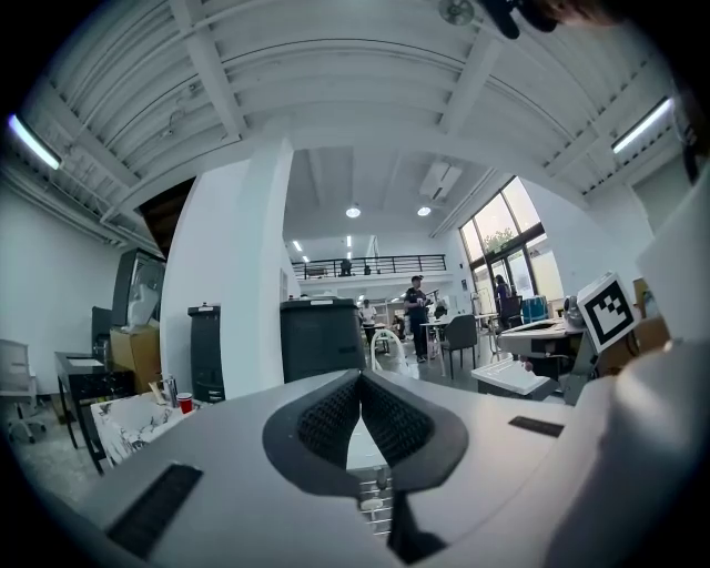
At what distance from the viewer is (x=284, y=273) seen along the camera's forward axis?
299.5 cm

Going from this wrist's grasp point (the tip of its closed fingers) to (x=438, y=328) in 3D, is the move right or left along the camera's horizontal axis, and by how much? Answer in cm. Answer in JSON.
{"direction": "right", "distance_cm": 117.2}

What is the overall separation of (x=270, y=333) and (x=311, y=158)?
5.799 metres

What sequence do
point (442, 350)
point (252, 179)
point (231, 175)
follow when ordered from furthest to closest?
point (442, 350), point (231, 175), point (252, 179)

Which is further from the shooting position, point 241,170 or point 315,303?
point 241,170

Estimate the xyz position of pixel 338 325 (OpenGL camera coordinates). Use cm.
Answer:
(-11.4, -25.0, -104.5)

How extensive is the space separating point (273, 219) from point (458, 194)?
6.662 metres

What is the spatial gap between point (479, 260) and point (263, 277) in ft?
22.990

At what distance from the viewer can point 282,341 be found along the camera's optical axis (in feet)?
3.095

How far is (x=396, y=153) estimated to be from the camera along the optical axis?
4.345m

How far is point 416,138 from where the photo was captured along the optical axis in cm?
116.2

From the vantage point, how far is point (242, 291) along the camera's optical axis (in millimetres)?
689

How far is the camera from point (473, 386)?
61.85 inches

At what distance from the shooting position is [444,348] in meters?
2.064

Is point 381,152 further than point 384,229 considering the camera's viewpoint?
No

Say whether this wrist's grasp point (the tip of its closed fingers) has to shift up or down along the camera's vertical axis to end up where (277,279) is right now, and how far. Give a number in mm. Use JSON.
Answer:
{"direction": "up", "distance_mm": 96}

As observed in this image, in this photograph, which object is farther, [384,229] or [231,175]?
[384,229]

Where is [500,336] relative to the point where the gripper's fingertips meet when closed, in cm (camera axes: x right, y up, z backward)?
(21.9, -2.6, -10.1)

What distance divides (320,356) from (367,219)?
273.55 inches

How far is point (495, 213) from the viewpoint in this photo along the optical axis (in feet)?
14.661

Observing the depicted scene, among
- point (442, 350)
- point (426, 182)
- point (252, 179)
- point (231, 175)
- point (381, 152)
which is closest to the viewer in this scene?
point (252, 179)

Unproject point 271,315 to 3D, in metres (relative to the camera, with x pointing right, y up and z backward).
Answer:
(-0.433, -0.149, -0.788)

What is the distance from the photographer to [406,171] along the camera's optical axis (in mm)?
4966

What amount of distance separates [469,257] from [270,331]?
7.527 metres

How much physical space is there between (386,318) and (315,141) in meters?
6.336

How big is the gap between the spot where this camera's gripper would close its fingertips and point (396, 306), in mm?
6972

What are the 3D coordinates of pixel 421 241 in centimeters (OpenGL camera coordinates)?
(278.6, 196.3, -689.4)
